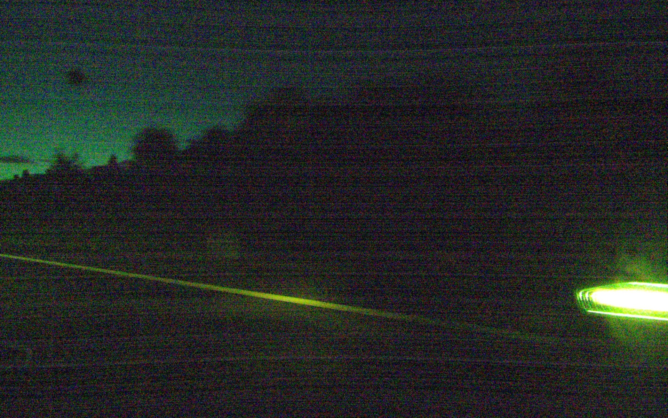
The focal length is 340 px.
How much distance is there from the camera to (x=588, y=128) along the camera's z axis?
643 inches

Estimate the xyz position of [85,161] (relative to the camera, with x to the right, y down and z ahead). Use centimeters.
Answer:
(-3344, -701, 4592)

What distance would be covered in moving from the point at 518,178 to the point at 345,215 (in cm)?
784

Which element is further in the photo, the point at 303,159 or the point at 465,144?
the point at 303,159

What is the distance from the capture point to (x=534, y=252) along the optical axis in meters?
10.4

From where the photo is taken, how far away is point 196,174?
27.7 meters

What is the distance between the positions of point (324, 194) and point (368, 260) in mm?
10438

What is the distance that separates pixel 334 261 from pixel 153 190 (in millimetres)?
25405

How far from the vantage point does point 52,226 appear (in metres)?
30.0

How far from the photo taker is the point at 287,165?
20.1 m

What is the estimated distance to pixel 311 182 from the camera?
19.2m

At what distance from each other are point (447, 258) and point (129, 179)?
39858 millimetres

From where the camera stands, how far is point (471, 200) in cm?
1497

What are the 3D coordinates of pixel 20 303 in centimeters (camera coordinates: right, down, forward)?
(-565, 153, 615)

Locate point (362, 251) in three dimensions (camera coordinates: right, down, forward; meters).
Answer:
(1.05, 1.30, 12.71)

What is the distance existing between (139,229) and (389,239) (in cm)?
1515

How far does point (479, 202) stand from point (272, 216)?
412 inches

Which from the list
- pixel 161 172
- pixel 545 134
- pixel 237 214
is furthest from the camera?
pixel 161 172

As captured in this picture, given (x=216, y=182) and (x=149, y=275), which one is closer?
(x=149, y=275)

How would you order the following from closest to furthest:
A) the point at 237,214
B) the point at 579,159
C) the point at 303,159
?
the point at 579,159
the point at 303,159
the point at 237,214

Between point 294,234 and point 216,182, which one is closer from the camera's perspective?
point 294,234

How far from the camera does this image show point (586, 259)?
9.71m

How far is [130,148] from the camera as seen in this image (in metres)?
31.1
